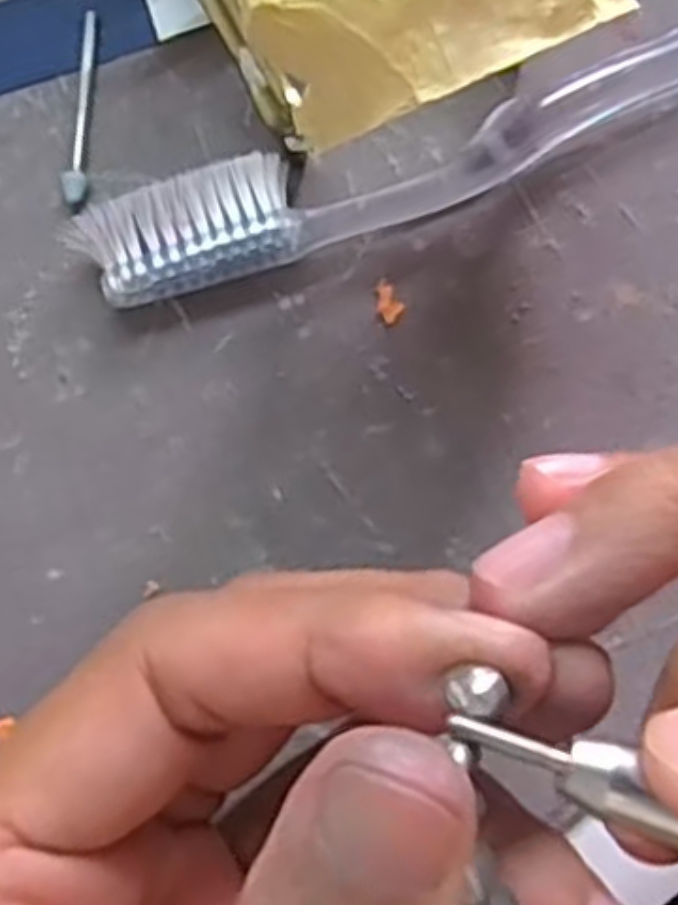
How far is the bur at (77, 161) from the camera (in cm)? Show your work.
Edge pixels: (85, 11), (74, 213)
Actual span ~ 3.9 cm
Span in the image = sqrt((85 - 74)**2 + (213 - 11)**2) = 202 px
Focal length ~ 1170 px
Distance from the camera = focal length * actual span / span in the image = 1170 * 3.9 / 202 = 22.6 cm
